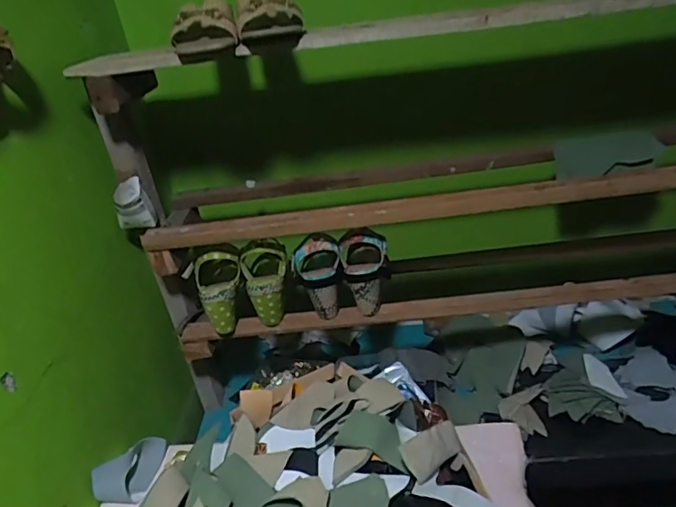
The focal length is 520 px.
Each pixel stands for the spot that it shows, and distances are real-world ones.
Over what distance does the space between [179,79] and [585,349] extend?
102.2 cm

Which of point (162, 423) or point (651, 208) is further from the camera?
point (651, 208)

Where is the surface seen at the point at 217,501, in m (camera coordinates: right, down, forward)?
(-0.144, 0.296, 0.619)

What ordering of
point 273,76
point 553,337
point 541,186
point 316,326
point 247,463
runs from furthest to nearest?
point 553,337 → point 273,76 → point 316,326 → point 541,186 → point 247,463

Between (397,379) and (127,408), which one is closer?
(127,408)

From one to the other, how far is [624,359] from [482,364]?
0.963ft

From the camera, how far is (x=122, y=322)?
3.076 feet

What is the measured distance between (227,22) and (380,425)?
0.578 m

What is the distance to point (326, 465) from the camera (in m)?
0.651

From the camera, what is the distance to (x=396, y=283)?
1.107m

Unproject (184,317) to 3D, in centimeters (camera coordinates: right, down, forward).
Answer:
(-30.1, 12.5, 101.8)

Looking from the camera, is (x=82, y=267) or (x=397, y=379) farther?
(x=397, y=379)

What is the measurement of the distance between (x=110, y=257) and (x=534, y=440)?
31.78 inches

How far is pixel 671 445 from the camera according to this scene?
88.3 centimetres

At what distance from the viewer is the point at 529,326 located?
1170 mm

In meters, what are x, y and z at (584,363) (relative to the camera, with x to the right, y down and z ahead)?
(0.501, 0.224, 1.055)

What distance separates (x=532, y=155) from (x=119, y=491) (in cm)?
87.2

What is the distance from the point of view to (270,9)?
75.1 cm

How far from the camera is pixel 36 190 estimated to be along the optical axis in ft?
2.316

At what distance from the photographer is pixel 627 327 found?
112.0 centimetres

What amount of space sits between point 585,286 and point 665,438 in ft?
0.988

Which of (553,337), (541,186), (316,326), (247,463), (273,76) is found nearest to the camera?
(247,463)

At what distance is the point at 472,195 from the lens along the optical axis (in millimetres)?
815
